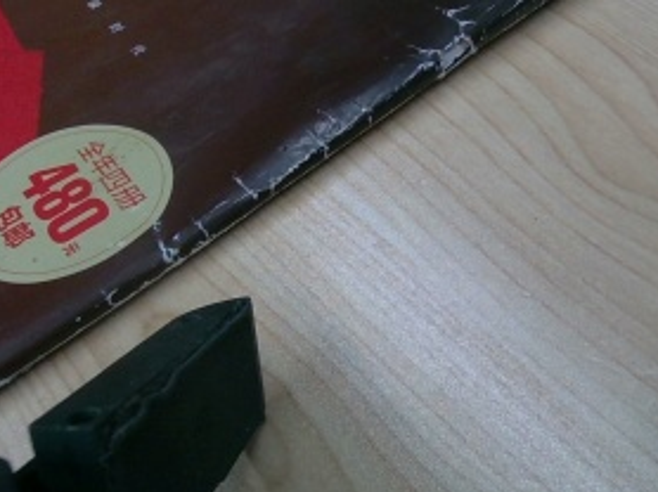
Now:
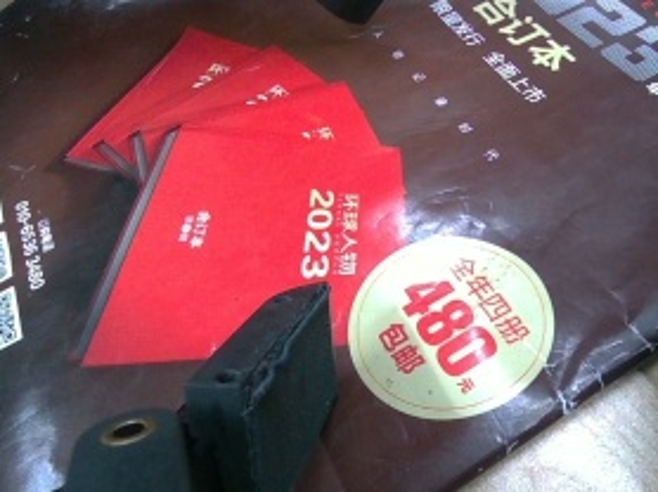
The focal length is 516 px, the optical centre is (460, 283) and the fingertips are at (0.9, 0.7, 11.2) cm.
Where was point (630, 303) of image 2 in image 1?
[243, 161]
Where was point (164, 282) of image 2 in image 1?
out of view
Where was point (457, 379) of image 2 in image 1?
[64, 245]
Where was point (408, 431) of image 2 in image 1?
[5, 296]
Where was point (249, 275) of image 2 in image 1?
out of view
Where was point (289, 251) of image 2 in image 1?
out of view
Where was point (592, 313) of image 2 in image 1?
[208, 174]
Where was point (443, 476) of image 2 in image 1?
[38, 329]
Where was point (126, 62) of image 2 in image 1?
out of view
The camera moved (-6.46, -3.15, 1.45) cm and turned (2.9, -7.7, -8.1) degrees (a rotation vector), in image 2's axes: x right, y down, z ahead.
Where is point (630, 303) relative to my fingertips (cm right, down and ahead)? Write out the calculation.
Match in image 1: (243, 161)
Lens distortion: small
With the camera's turn undone = (243, 161) rotated by (-2.9, 7.7, 8.1) degrees = (339, 170)
Shift in x = 339 - 630 = -291 px
Pixels from centre = 339 - 460 = -121 px
Depth = (focal length * move right - pixels from centre * move ahead) / shift = (516 * (-6.46) - (-121) * 1.45) / (-291) = (-3333.36 - (-175.45)) / (-291) = -3157.91 / (-291) = 10.9 cm
Right of the camera = (x - centre x) * depth / focal length = (630 - 460) * 10.9 / 516 = 3.6 cm
Down from the camera = (y - centre y) * depth / focal length = (303 - 283) * 10.9 / 516 = 0.4 cm
From the fingertips = (right, down, depth) - fingertips = (3.6, 0.4, 10.9) - (0.9, 0.7, 11.2) = (2.7, -0.3, -0.3) cm
Between the fingers? maybe
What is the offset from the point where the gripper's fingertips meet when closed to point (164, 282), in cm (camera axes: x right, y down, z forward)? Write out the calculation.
Match in image 1: out of view, so can't triangulate
Depth: about 11.6 cm
Right of the camera = (x - centre x) * depth / focal length = (164 - 460) * 11.6 / 516 = -6.7 cm
Down from the camera = (y - centre y) * depth / focal length = (282 - 283) * 11.6 / 516 = 0.0 cm
From the fingertips = (right, down, depth) - fingertips = (-6.7, 0.0, 11.6) - (0.9, 0.7, 11.2) = (-7.6, -0.7, 0.4) cm
Between the fingers? no
